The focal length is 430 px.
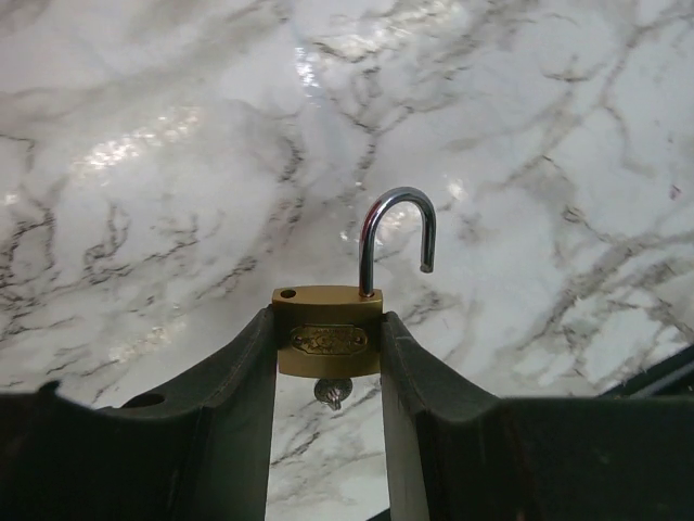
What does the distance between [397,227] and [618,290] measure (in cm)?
14.7

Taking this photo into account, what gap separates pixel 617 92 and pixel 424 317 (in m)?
0.152

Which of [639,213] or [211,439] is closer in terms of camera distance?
[211,439]

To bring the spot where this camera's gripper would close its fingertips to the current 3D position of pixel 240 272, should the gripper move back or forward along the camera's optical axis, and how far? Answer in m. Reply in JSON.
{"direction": "forward", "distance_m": 0.044}

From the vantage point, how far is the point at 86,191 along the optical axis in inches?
6.67

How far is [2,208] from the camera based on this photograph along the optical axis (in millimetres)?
164

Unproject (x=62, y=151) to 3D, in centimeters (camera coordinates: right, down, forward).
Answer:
(-11.2, -4.5, 16.4)

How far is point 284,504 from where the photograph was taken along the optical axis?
233 mm

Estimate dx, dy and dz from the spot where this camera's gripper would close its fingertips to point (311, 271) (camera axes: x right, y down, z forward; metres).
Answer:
(-0.012, -0.016, 0.052)

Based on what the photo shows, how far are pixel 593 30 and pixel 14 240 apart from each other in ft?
0.903

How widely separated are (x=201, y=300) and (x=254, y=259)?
0.099 feet

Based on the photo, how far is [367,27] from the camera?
179 mm

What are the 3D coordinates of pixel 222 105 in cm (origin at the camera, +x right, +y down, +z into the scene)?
(-5.2, -6.5, 17.3)

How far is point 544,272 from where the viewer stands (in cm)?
23.4

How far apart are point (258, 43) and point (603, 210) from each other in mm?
196

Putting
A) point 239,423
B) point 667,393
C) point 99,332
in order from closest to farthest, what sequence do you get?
point 239,423 < point 99,332 < point 667,393

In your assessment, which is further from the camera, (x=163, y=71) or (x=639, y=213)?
(x=639, y=213)

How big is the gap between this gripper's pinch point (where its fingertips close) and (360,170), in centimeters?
7.8

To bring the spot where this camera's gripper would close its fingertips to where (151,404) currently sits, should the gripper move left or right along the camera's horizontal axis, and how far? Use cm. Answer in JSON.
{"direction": "left", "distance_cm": 2.7}

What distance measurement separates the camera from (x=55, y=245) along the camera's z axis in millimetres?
172

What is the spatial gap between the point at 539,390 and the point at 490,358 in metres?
0.044

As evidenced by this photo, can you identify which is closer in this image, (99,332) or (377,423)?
(99,332)

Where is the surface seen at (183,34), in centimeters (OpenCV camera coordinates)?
(-6.5, -9.0, 16.3)

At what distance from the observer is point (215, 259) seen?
0.620 ft

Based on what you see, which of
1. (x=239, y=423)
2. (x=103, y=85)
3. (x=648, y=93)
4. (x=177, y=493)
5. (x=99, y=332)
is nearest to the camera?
(x=177, y=493)

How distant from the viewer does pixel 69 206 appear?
0.169 meters

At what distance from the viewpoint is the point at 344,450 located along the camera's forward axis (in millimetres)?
233
